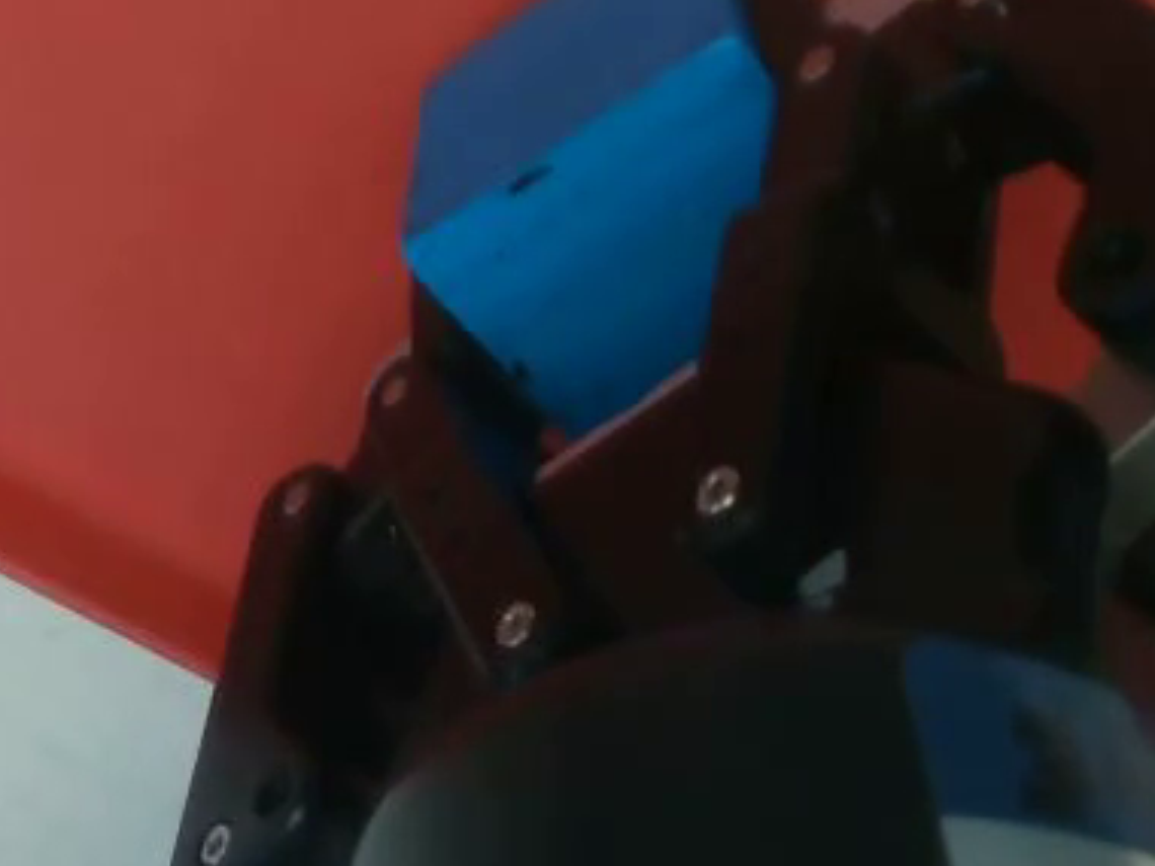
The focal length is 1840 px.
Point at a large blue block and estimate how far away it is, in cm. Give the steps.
Position in the image: (591, 147)
Edges: (444, 304), (763, 72)
Size in the image = sqrt((763 - 444)**2 + (304 - 72)**2) = 394 px
True size ~ 4.8 cm
Distance = focal length * true size / size in the image = 1840 * 4.8 / 394 = 22.4 cm
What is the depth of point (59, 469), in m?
0.318
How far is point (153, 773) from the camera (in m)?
0.358
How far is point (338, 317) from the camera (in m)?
0.298
